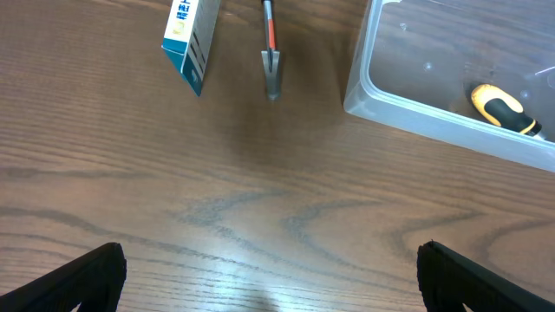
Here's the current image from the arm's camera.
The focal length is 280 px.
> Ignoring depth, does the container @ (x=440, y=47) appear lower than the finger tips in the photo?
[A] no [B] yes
A
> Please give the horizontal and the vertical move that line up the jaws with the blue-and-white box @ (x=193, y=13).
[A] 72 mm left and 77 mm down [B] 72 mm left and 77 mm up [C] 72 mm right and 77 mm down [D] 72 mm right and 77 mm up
B
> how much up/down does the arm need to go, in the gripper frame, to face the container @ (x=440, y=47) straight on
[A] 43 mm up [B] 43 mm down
A
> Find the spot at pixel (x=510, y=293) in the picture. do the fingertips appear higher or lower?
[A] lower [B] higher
B
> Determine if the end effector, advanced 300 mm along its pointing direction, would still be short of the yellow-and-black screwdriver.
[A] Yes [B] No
B
